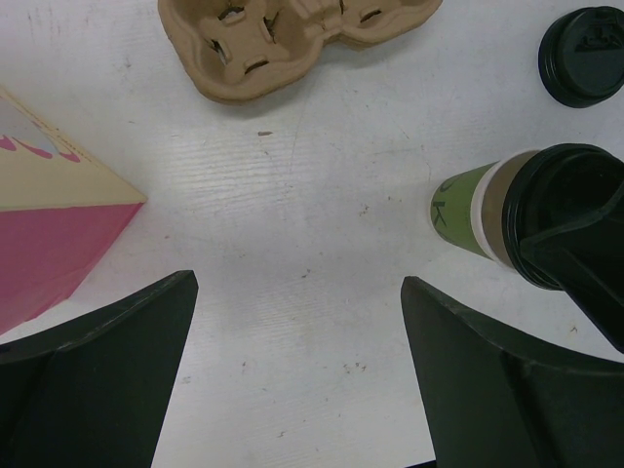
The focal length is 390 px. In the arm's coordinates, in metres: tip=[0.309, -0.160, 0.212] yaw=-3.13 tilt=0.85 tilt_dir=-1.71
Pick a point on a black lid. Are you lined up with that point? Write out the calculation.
Black lid: pixel (581, 49)
Where the gripper would land if it went straight down: (270, 246)
Offset right in the picture ≈ 0.286 m
Offset up in the picture ≈ 0.184 m
Picture right, in the arm's axes = (cos(yaw), sin(yaw)) = (cos(-3.13), sin(-3.13)) = (-1.000, -0.012)
Picture up, in the arm's axes = (-sin(yaw), cos(yaw)) = (0.012, -1.000)
Move = offset right × picture right + offset up × picture up = 0.286 × (-1.000, -0.012) + 0.184 × (0.012, -1.000) = (-0.284, -0.187) m
Target = tip + move = (0.309, -0.160) + (-0.284, -0.187) = (0.025, -0.347) m
Distance to move = √((-0.284)² + (-0.187)²) = 0.340 m
Lined up (within 0.02 m)? 0.340 ≥ 0.02, so no
